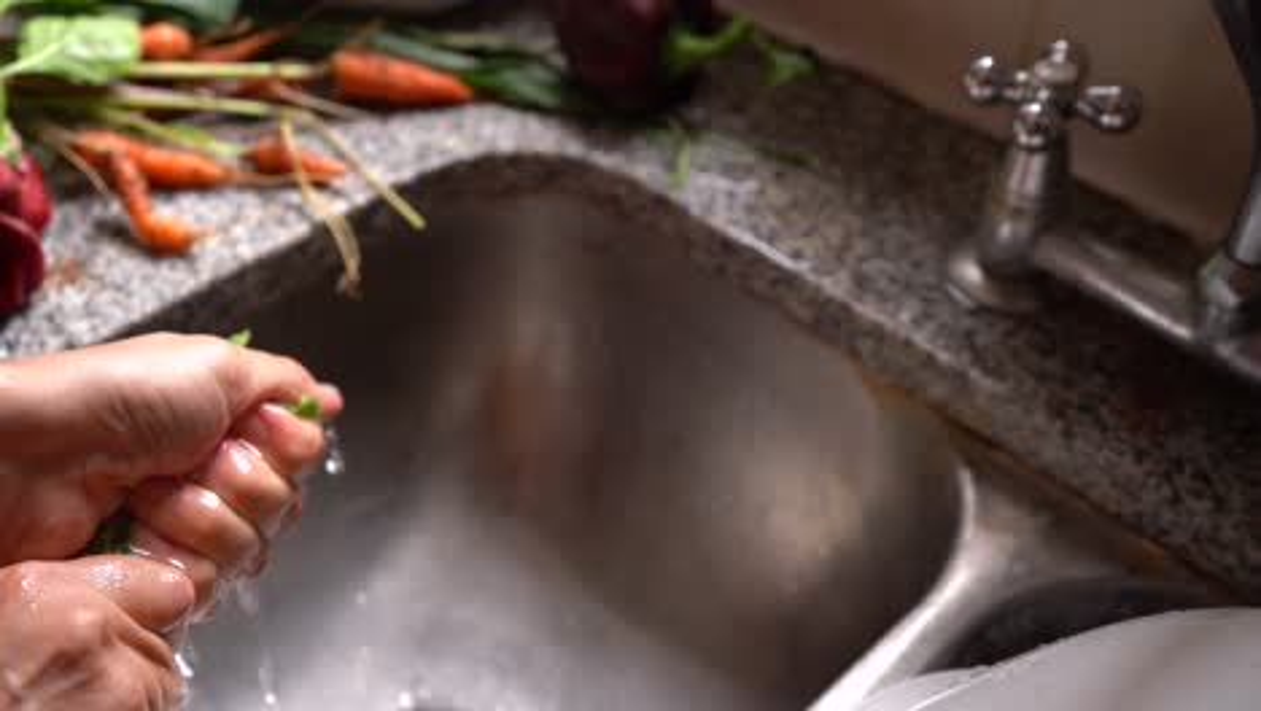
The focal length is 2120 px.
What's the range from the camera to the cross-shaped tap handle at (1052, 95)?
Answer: Roughly 86.9 centimetres from the viewpoint.
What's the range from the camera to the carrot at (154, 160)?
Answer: Roughly 97.3 centimetres from the viewpoint.
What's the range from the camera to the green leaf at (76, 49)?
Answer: Roughly 95.5 centimetres from the viewpoint.
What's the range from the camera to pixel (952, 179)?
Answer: Roughly 100.8 centimetres from the viewpoint.
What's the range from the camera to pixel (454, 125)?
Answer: Roughly 103.8 centimetres from the viewpoint.
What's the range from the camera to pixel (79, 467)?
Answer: Roughly 78.6 centimetres from the viewpoint.
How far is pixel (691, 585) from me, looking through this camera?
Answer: I'd estimate 103.4 centimetres.
